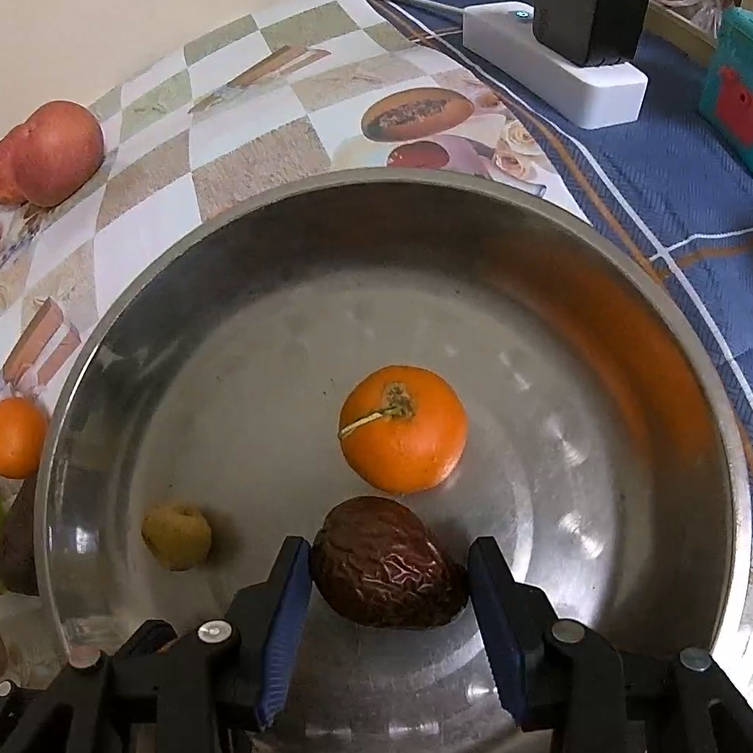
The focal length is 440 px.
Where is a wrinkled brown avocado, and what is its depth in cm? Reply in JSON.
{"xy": [383, 564], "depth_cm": 10.7}
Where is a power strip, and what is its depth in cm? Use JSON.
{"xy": [561, 73], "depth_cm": 14.7}
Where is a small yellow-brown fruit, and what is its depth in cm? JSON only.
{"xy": [176, 534], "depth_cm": 12.9}
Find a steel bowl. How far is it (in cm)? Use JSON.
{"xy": [640, 299], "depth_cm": 11.0}
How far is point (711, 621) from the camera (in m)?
0.087
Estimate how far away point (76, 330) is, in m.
0.180
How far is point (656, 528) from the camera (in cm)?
11.5
